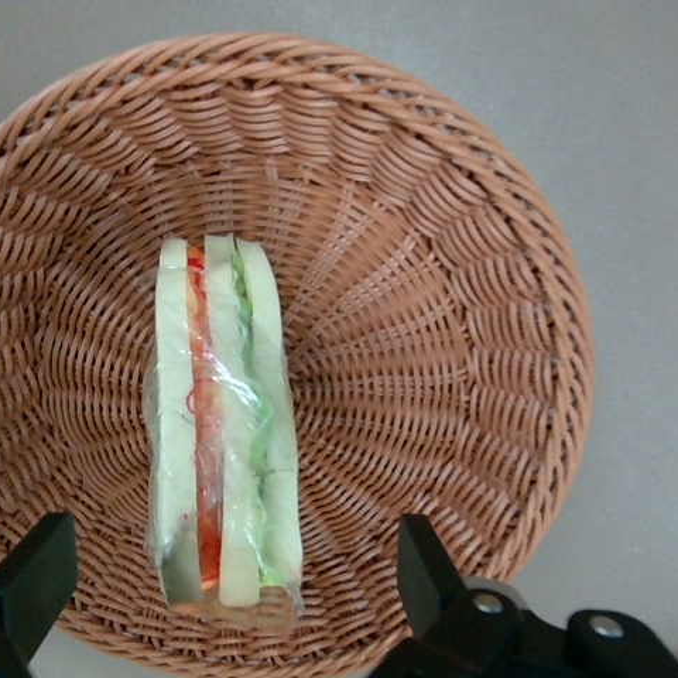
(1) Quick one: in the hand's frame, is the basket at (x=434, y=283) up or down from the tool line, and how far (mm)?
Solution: Up by 65 millimeters.
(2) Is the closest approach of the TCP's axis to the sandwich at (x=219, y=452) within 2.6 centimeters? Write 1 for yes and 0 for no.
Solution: 1
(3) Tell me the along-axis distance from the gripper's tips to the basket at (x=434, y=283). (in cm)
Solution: Approximately 10.9 centimeters.
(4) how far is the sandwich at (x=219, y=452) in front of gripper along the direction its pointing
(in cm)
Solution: Approximately 2.4 centimeters.
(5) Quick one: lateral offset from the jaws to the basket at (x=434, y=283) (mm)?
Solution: Right by 85 millimeters.
